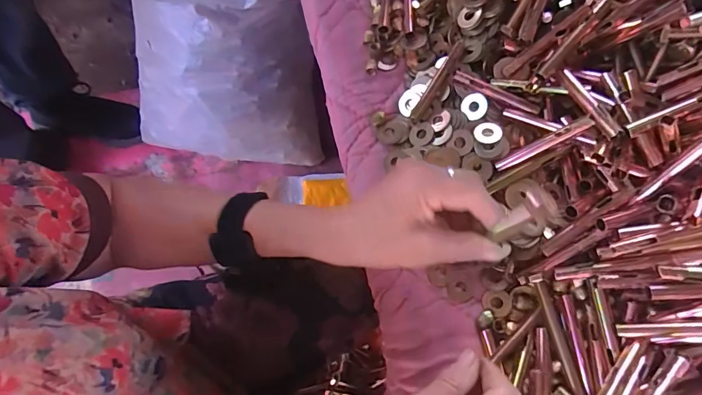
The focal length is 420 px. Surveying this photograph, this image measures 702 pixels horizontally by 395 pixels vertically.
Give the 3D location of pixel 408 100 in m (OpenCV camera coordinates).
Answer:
(0.058, -0.098, 0.423)

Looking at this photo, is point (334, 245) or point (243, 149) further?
point (243, 149)

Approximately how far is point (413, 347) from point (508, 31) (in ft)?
0.97

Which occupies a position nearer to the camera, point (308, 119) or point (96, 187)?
point (96, 187)

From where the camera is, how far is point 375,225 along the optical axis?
0.952 ft

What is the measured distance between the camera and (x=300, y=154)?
2.839 ft

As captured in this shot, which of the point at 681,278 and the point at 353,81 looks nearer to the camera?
the point at 681,278

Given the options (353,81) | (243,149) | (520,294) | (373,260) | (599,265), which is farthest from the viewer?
(243,149)

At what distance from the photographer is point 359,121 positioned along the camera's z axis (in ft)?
1.37

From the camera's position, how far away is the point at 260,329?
1.379 ft

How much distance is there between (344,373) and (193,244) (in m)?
0.57

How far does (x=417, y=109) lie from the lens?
41.3cm

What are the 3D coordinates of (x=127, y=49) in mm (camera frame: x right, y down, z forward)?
(-565, -374, 1063)

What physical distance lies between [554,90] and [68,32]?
123.7cm

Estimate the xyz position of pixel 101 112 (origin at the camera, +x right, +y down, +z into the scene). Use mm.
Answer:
(-559, -189, 939)

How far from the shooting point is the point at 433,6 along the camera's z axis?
43.3cm

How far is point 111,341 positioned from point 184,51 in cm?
53.0

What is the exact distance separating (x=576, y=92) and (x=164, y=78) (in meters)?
0.64

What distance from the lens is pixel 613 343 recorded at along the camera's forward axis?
0.33 meters

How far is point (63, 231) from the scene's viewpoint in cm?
28.3

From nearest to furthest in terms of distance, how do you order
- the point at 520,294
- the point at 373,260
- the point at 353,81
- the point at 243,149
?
the point at 373,260
the point at 520,294
the point at 353,81
the point at 243,149

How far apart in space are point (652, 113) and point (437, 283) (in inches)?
8.63

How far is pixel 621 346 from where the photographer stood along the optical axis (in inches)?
12.89
